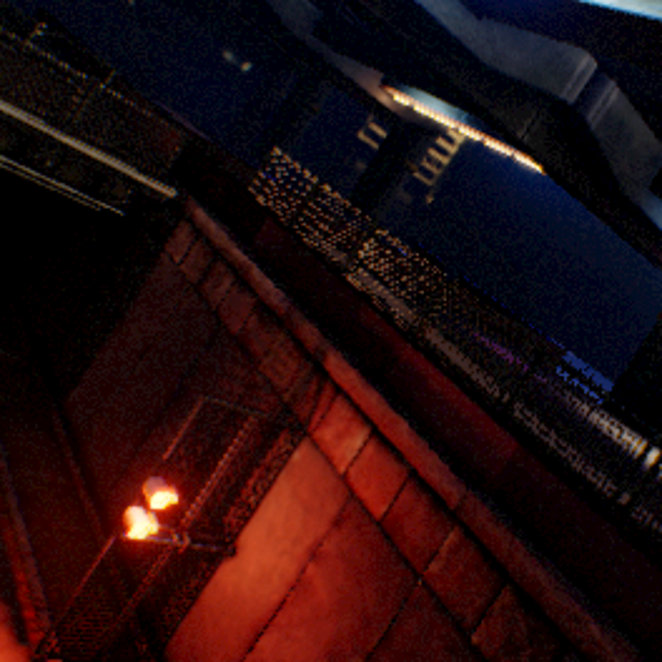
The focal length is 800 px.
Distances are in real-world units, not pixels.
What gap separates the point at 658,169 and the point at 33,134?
1772cm

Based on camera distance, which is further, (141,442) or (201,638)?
(141,442)

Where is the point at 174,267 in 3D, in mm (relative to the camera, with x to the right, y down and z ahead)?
(-3502, -1615, 20190)

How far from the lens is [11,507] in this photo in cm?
1732

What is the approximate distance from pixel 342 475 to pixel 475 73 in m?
12.9

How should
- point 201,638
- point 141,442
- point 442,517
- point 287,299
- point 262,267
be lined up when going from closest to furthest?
point 442,517, point 201,638, point 287,299, point 262,267, point 141,442

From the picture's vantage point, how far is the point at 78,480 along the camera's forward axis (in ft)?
63.9

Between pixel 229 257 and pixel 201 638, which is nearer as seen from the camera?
pixel 201 638

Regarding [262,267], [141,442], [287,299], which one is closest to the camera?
[287,299]

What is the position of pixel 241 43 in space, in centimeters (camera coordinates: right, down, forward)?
(-828, -2889, 8179)

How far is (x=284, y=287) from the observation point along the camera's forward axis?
54.5ft

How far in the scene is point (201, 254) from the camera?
19.4 meters

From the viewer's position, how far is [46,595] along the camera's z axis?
15535 mm

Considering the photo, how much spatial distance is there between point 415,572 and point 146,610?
21.4 feet

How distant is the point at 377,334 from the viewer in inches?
559

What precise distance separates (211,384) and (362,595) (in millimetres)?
6372

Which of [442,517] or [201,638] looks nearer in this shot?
[442,517]

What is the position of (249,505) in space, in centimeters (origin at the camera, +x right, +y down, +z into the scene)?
(-127, 299, 1494)

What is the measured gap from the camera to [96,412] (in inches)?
803

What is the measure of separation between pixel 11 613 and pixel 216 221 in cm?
866

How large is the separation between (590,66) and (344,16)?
75.5 ft

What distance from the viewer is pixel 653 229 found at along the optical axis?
26.7m

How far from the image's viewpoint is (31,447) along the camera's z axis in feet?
64.8
